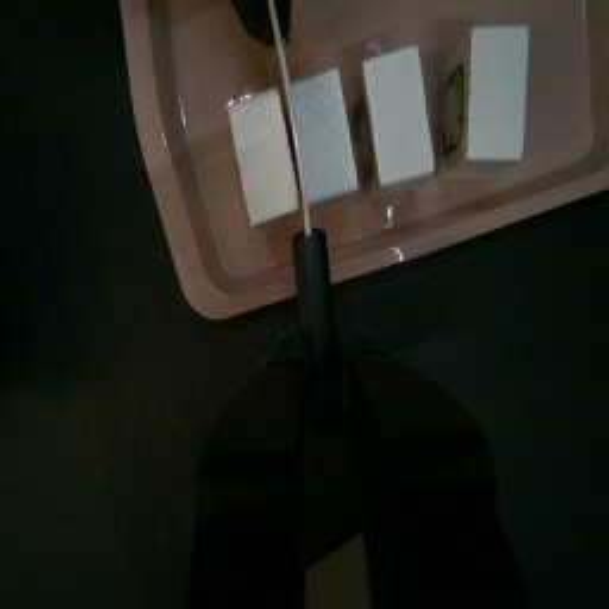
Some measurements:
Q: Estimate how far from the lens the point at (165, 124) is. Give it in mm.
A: Approximately 184 mm
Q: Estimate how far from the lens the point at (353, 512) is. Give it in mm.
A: Approximately 196 mm
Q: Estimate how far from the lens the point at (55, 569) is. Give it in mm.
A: Approximately 209 mm
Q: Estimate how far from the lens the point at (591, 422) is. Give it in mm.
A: Approximately 190 mm
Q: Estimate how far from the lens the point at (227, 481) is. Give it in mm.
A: Approximately 72 mm
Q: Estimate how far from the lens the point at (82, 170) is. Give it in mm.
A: Approximately 199 mm
